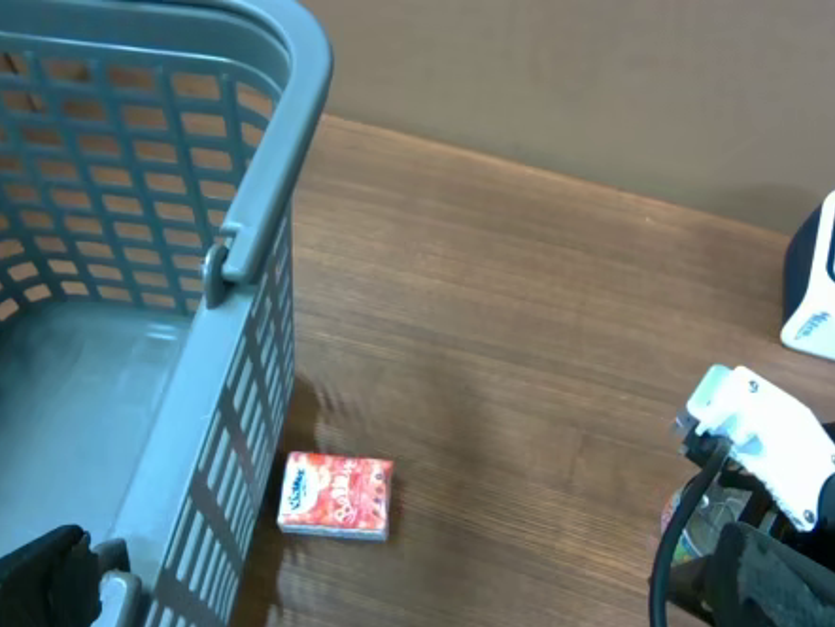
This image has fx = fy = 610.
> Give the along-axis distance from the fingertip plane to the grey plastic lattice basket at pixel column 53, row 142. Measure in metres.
0.313 m
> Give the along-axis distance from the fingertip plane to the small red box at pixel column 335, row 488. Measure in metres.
0.257 m
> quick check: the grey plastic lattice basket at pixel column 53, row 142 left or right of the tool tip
left
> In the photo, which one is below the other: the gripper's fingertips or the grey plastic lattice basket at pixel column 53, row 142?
the gripper's fingertips
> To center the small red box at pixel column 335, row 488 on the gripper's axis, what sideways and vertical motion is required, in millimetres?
47 mm to the left, then 198 mm down
